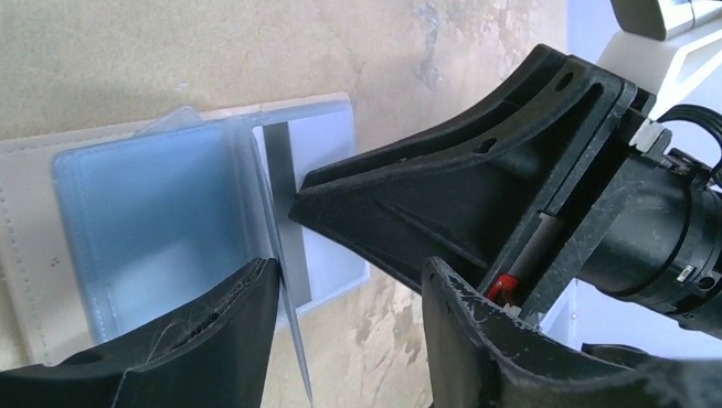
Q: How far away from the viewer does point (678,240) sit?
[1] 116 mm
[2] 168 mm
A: 2
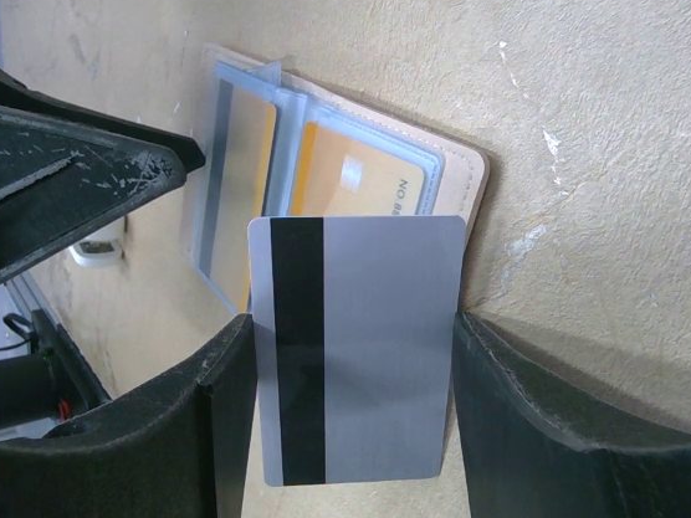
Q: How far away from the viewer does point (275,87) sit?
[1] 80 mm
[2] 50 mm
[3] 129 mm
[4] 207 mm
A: 4
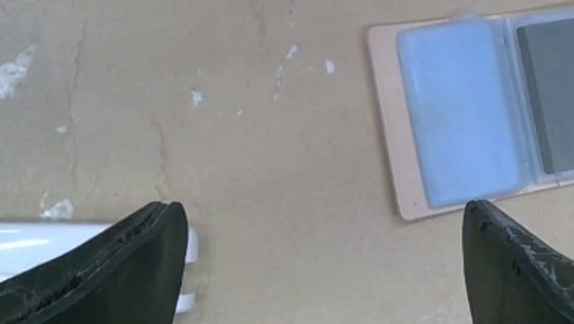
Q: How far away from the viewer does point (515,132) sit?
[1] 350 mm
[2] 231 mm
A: 1
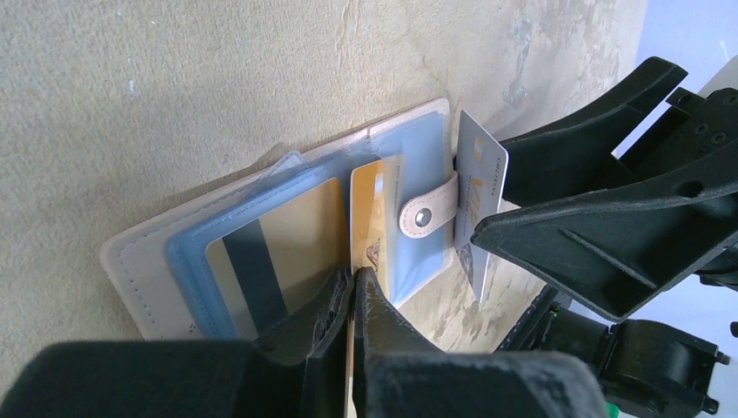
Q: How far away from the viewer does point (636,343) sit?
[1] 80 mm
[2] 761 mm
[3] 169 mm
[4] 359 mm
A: 4
